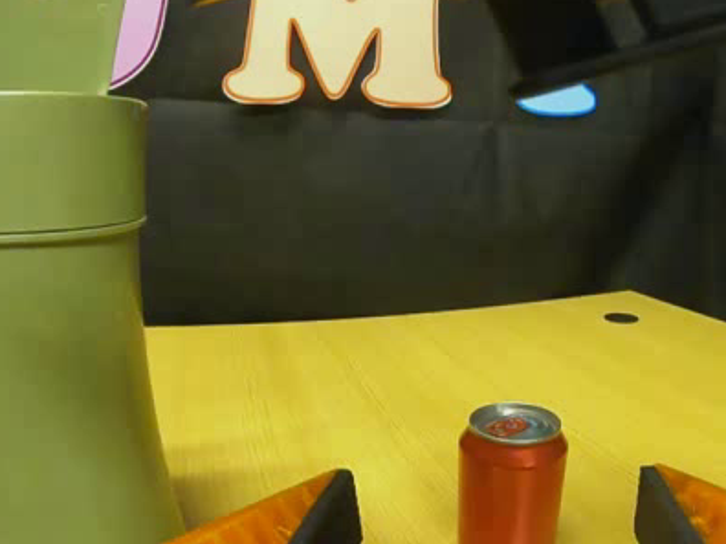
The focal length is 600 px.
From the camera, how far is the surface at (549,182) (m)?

0.867

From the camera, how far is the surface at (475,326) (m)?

0.770

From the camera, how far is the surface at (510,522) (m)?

0.258

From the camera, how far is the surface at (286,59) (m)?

0.725

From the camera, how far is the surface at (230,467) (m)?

0.395

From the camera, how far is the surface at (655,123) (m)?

0.877

